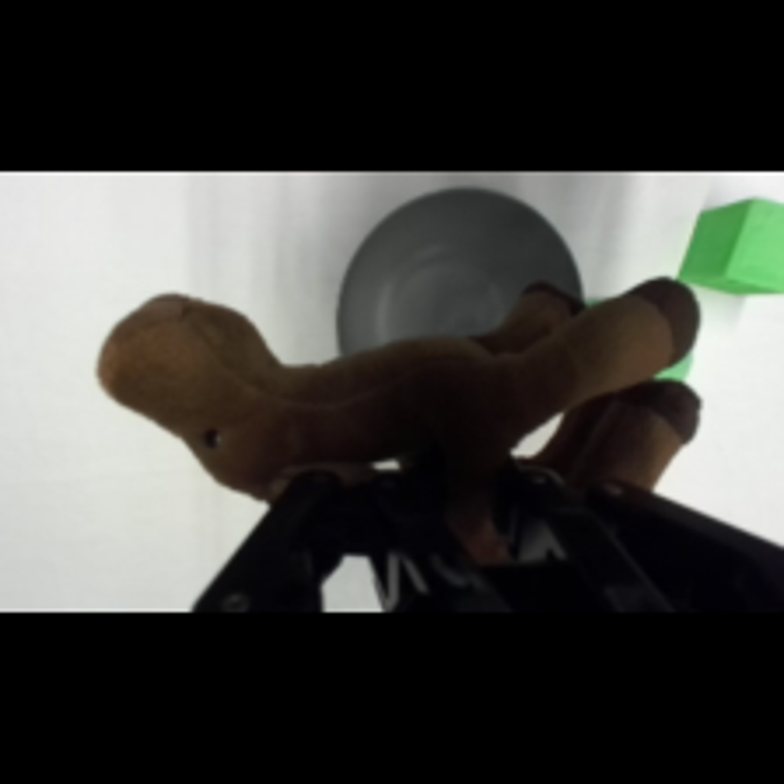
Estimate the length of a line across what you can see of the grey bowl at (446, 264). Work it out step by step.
Physical size ≈ 15.8 cm
Edge pixels: (344, 282), (565, 246)
Apparent size = sqrt((565 - 344)^2 + (282 - 246)^2) = 224 px
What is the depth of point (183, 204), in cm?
33.6
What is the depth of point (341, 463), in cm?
13.3
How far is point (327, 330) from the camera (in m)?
0.358
